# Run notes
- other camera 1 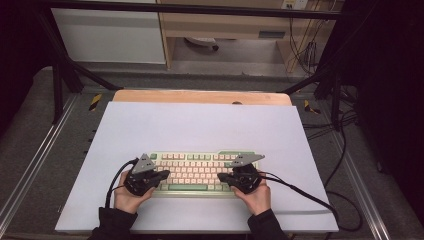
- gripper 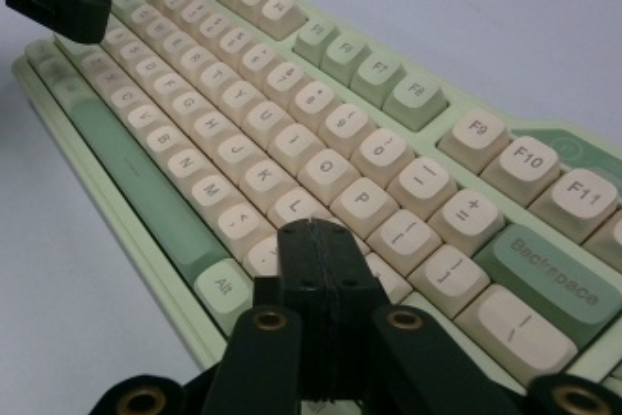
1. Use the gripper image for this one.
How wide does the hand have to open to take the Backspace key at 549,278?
18mm.
